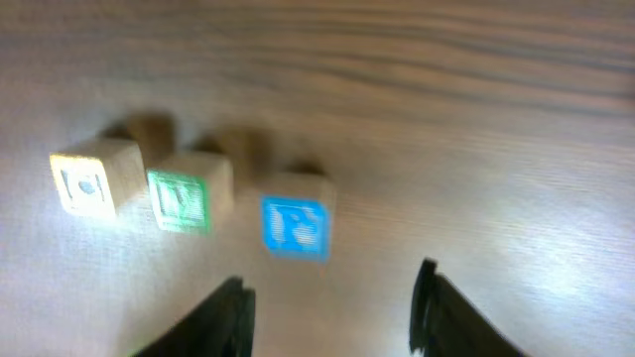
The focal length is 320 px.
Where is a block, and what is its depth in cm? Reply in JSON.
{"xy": [97, 167], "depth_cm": 15.7}
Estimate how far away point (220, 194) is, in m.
0.170
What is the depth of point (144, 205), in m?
0.201
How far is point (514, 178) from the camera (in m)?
0.163
